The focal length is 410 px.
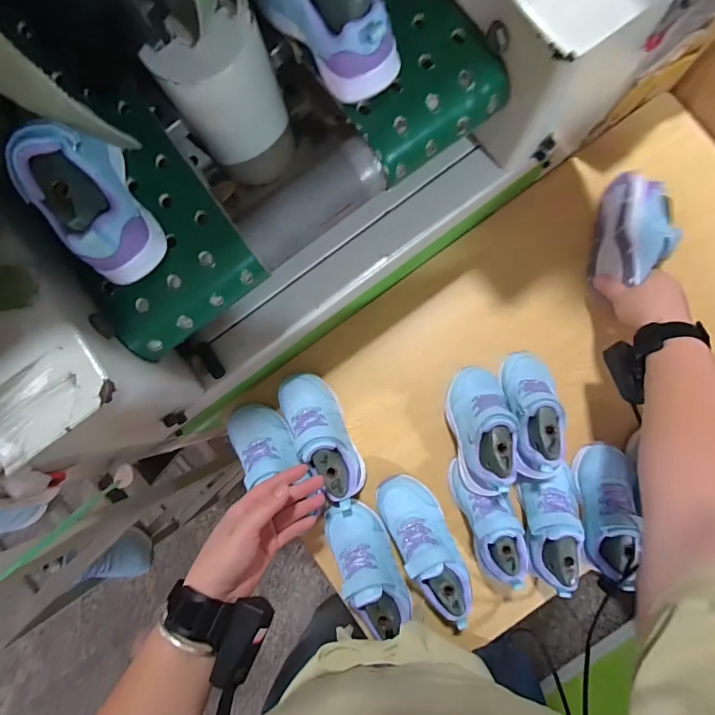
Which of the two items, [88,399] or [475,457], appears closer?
[88,399]

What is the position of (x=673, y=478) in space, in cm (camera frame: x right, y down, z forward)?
(26.5, 10.2, 34.7)

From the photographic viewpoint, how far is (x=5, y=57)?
8.93 inches

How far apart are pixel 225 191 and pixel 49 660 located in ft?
5.644

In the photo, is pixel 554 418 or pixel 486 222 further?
pixel 486 222

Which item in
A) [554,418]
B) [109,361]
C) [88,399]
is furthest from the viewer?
[554,418]

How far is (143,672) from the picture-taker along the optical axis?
0.363 meters

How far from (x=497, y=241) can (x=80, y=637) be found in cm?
176.5

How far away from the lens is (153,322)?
377mm

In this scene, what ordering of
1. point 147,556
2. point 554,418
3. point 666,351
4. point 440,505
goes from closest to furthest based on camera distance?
point 666,351
point 554,418
point 440,505
point 147,556

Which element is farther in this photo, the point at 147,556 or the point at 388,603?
the point at 147,556

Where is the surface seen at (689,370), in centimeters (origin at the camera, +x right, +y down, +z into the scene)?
(30.2, 1.2, 37.7)

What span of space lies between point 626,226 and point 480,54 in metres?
0.307

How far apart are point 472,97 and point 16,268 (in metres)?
0.410

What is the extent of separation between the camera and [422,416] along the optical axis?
1.962ft

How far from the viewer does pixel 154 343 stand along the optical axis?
1.271 feet

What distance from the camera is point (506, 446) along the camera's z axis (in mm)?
481

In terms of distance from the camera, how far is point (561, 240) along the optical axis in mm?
594

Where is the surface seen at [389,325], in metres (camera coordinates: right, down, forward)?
(0.047, -0.047, 0.607)

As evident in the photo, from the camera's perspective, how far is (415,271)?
1.955ft

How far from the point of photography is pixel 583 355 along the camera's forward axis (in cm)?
58.2

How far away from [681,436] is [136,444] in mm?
545

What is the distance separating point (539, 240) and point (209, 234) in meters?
0.452
